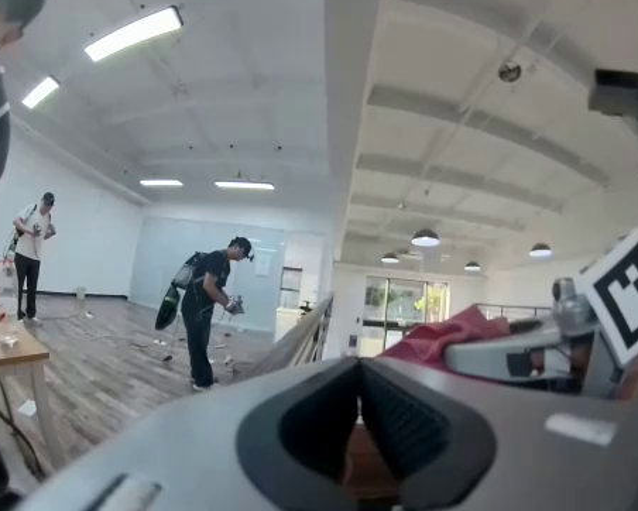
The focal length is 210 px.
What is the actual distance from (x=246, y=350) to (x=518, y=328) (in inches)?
139.34

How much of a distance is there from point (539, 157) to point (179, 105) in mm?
6329

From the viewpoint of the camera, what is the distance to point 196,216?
15.867ft

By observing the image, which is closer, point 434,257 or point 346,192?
point 346,192

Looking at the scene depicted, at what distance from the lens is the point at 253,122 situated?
3.246 metres

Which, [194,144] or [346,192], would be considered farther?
[194,144]

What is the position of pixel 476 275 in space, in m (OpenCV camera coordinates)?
(4.736, 0.655, 5.335)

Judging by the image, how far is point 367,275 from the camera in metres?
5.748

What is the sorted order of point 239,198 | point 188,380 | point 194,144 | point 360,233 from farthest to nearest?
1. point 360,233
2. point 239,198
3. point 194,144
4. point 188,380

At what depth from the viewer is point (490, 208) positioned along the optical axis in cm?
435.6

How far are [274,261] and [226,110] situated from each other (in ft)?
10.127

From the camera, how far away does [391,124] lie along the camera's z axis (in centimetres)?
285.9

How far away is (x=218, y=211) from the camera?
16.028ft

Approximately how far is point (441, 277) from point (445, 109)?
4.527 m

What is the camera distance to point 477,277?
5.329 m

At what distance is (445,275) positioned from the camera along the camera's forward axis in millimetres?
5490

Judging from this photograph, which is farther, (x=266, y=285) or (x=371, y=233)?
(x=371, y=233)

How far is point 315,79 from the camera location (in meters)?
2.294

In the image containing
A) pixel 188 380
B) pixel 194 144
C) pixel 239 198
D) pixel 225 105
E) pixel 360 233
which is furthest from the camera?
pixel 360 233

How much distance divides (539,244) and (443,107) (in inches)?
148.08

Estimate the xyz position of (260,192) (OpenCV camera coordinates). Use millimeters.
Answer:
(-1424, -1493, 4969)

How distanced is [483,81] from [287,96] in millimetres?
2638

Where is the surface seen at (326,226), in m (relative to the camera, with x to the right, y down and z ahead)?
(0.174, -0.680, 4.923)
